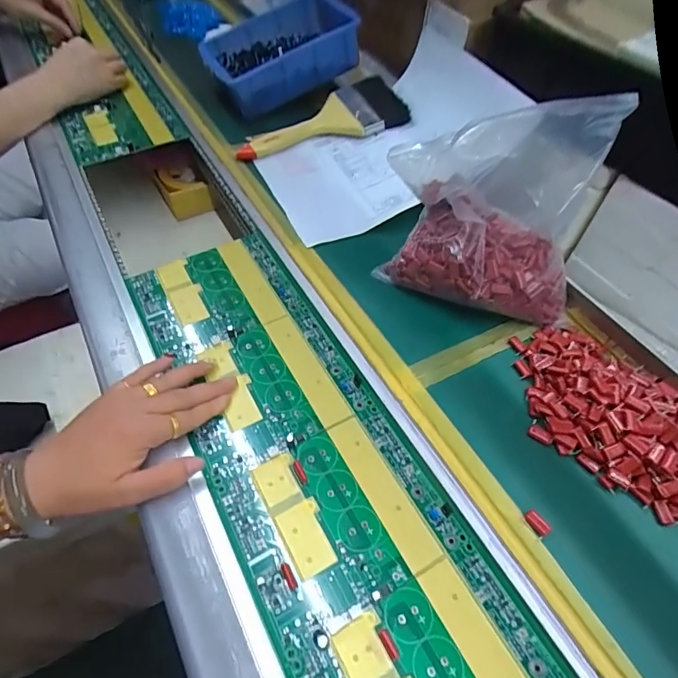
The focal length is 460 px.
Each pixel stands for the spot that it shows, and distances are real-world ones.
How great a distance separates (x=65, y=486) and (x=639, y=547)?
39.2 cm

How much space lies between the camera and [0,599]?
23.81 inches

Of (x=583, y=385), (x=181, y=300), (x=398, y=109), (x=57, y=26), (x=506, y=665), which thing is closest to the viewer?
(x=506, y=665)

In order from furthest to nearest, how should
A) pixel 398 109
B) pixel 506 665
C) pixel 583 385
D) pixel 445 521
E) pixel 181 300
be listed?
pixel 398 109, pixel 181 300, pixel 583 385, pixel 445 521, pixel 506 665

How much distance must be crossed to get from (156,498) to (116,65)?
2.225ft

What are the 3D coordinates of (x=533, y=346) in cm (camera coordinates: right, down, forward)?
(17.1, 0.7, 40.1)

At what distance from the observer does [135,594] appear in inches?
33.27

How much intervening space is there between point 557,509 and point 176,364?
0.322m

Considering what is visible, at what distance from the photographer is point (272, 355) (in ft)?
1.342

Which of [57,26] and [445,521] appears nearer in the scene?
[445,521]

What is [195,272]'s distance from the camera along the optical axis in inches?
18.49

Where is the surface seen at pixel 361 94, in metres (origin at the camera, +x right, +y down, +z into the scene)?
(0.027, -0.295, 0.552)

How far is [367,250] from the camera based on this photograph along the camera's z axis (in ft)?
1.507

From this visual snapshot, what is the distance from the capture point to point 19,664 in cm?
80.3

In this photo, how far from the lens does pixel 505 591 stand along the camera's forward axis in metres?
0.299

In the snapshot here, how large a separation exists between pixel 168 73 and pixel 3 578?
2.595 feet

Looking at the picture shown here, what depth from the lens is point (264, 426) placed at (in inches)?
14.49

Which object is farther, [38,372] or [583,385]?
[38,372]

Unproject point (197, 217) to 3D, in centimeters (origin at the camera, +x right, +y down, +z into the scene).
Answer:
(-21.4, -18.3, 69.0)

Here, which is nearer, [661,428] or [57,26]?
[661,428]

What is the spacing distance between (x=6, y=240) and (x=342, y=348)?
2.379ft

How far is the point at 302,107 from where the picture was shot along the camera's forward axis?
65.5 centimetres

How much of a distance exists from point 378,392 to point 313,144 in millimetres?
341
